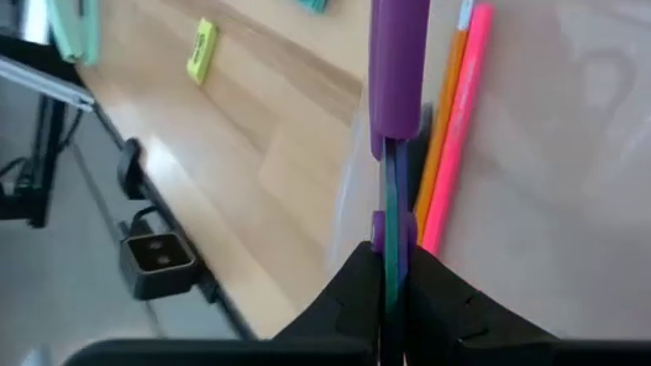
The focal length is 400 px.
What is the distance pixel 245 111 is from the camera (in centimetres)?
29.1

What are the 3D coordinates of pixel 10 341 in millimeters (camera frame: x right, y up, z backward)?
(-3150, -1590, -4102)

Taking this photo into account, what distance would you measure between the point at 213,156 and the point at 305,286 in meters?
0.14

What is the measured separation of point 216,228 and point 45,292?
4.07 m

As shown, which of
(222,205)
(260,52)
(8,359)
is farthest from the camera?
(8,359)

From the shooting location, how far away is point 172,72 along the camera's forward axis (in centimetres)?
37.5

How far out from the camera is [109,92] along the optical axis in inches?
19.36

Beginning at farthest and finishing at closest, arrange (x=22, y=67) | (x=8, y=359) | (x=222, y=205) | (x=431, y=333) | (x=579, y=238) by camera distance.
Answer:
(x=8, y=359) → (x=22, y=67) → (x=222, y=205) → (x=579, y=238) → (x=431, y=333)

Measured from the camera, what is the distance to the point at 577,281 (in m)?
0.14

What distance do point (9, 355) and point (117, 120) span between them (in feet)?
16.34

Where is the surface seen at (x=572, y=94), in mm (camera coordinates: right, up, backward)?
(90, 32, -141)

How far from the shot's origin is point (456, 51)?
6.63 inches

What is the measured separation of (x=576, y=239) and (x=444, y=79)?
0.274ft

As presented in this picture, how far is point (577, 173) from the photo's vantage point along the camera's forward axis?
0.457 feet

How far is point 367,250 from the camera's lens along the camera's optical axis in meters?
0.10

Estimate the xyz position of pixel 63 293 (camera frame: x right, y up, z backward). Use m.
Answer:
(-2.067, -0.875, -3.224)

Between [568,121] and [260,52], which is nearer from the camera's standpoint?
[568,121]

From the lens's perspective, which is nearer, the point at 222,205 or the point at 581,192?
the point at 581,192

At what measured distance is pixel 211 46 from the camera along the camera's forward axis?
0.32 metres

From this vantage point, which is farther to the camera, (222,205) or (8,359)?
(8,359)

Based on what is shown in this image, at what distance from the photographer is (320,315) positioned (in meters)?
0.07

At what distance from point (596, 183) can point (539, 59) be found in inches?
2.02

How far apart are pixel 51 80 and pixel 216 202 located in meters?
0.37
